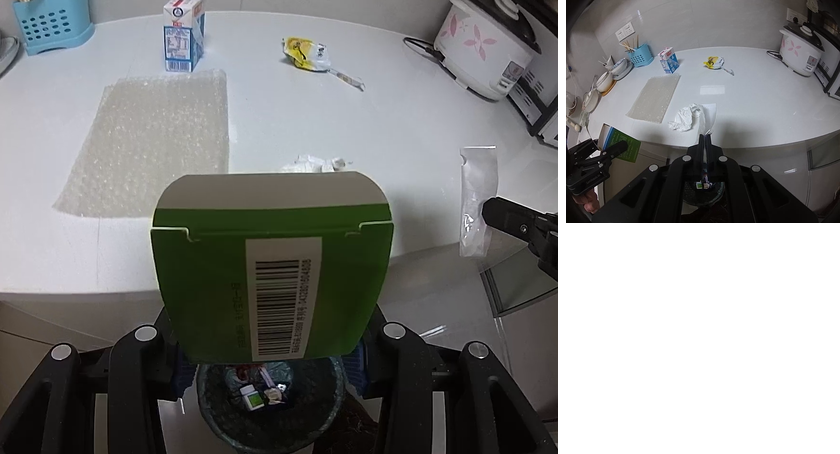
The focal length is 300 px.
Measured from the camera, the rice cooker seen at column 484, row 41 is 40 cm away.
As far as I can tell, the worktop seen at column 367, row 123 is 38 cm from the camera.
The straight-line distance between the wrapper seen at column 305, row 54 and the box seen at column 271, row 270 is 47 cm.
Given the wrapper seen at column 305, row 54 and the box seen at column 271, row 270, the farther one from the lens is the wrapper.
From the lens, the milk carton seen at column 183, row 32 is about 31 cm away.
